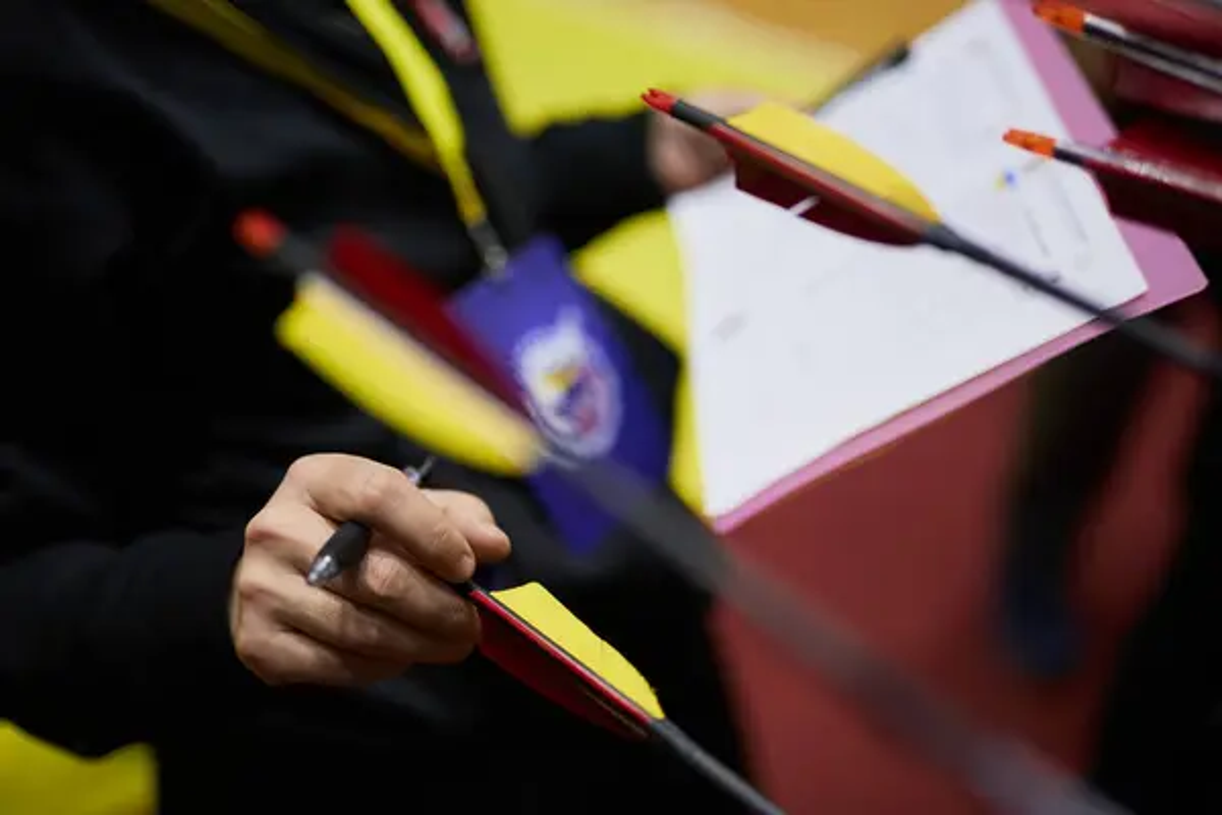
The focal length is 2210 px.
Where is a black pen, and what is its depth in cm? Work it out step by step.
Position in the image: (353, 538)
Edges: (310, 583), (432, 457)
Apparent size = sqrt((432 - 310)^2 + (583 - 457)^2) = 175 px
Real size: about 5.0 cm
Distance from the camera = focal length * real size / apparent size = 2210 * 5.0 / 175 = 63.1 cm
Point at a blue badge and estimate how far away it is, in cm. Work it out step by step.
Position in the image: (569, 377)
Edges: (516, 255), (614, 524)
Apparent size = sqrt((614 - 516)^2 + (524 - 255)^2) = 286 px
Real size: about 10.2 cm
Distance from the camera = focal length * real size / apparent size = 2210 * 10.2 / 286 = 78.8 cm
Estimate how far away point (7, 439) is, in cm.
71.6
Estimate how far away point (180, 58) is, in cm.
74.0
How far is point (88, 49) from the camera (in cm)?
71.2
